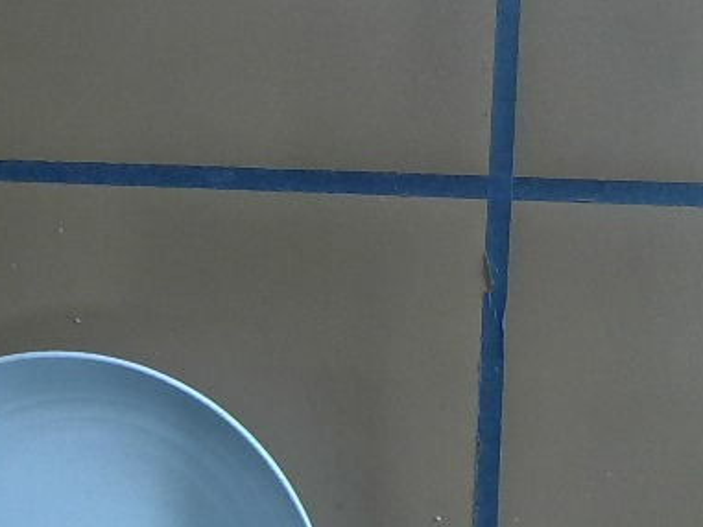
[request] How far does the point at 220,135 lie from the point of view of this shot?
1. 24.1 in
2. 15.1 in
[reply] 2
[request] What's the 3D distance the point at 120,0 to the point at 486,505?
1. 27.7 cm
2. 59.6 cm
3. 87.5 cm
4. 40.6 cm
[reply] 1
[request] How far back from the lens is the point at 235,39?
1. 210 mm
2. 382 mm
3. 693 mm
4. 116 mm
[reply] 2
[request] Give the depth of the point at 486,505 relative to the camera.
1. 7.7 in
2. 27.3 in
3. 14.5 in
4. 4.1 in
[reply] 3
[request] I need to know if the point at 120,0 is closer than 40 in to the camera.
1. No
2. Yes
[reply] 2
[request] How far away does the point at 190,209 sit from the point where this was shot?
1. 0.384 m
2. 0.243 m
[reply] 1
